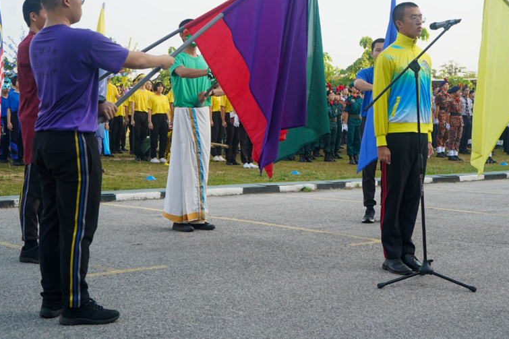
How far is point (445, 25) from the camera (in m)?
5.30
